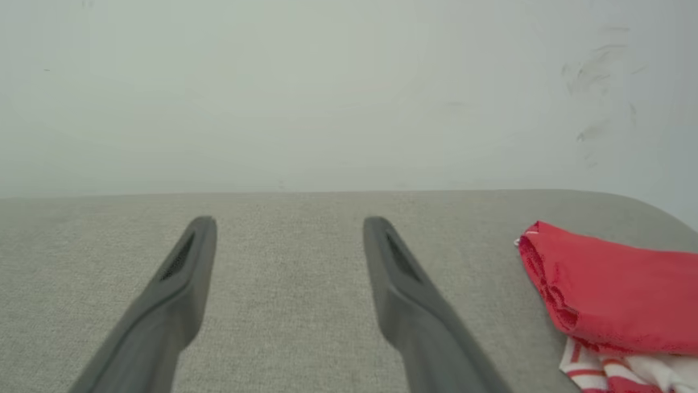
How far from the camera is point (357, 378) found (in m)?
0.238

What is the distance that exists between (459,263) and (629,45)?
457 millimetres

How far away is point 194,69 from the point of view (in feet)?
1.949

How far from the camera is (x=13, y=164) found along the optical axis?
65.7 cm

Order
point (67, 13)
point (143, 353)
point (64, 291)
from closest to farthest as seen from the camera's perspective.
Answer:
point (143, 353) → point (64, 291) → point (67, 13)

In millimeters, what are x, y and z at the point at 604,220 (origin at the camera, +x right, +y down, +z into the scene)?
(257, 24, 438)

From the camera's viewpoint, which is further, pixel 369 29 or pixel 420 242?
pixel 369 29

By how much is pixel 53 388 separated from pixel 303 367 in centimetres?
15.9

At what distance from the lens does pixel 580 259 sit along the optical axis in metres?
0.309

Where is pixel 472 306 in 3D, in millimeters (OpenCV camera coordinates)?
(88, 80, 300)

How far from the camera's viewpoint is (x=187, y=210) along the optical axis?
444 millimetres

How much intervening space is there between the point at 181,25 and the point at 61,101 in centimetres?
26.5

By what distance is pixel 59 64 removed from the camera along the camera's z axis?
0.586 m

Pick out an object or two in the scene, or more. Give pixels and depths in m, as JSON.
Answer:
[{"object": "garment", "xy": [658, 313], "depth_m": 0.249}]

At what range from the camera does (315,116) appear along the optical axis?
2.054 ft

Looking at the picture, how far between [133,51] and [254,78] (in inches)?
7.92

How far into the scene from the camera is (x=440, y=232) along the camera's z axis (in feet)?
1.303

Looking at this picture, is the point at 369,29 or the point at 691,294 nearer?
the point at 691,294
